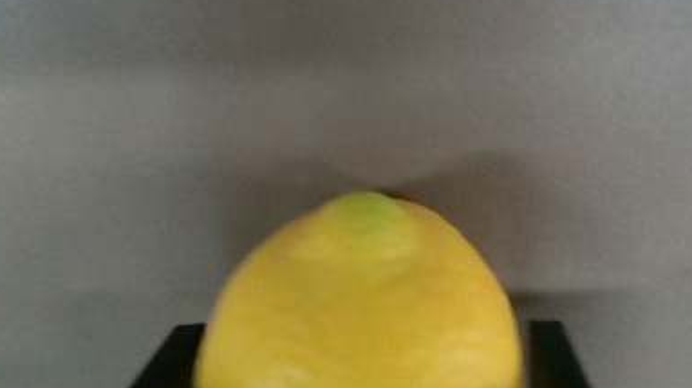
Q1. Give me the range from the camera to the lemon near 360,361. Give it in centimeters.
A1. 11.6

